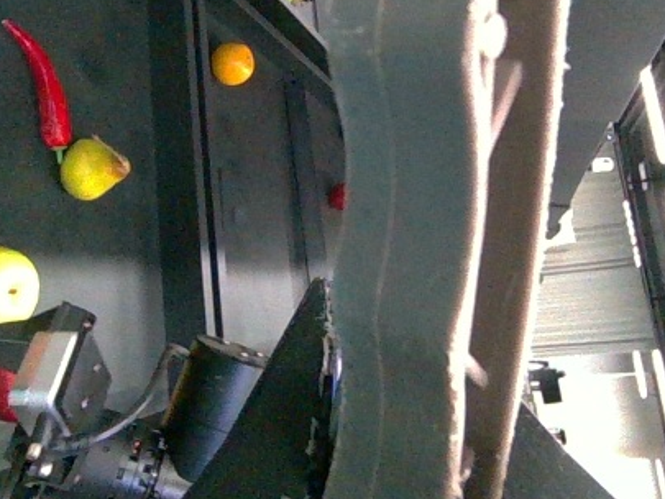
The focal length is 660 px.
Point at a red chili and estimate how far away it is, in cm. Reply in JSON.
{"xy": [53, 109], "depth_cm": 73.2}
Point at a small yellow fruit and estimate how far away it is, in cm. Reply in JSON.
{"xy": [91, 169], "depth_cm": 74.0}
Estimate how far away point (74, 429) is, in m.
0.353
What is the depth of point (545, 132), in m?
0.060
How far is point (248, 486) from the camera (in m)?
0.062
